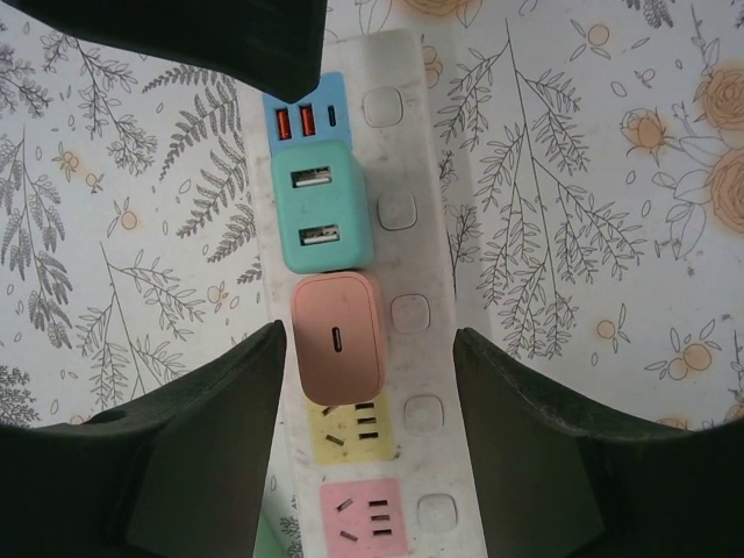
Question: Give an estimate of the overall length of the teal plug near (319, 179). Measure in mm. Use a full sentence.
Answer: In real life, the teal plug near (319, 179) is about 40 mm long.

Question: What's farther from the viewpoint: the long white plastic power strip or the teal plug near (319, 179)? Use a full sentence.
Answer: Comparing the long white plastic power strip with the teal plug near (319, 179), the object at greater depth is the long white plastic power strip.

Question: The teal plug near (319, 179) width, in mm? Use a full sentence.
Answer: In reality, the teal plug near (319, 179) is 28 mm wide.

Question: Estimate the distance that separates the long white plastic power strip near (380, 66) and the teal plug near (319, 179). Measure in mm. Use a full sentence.
Answer: The distance from the long white plastic power strip near (380, 66) to the teal plug near (319, 179) is 70 mm.

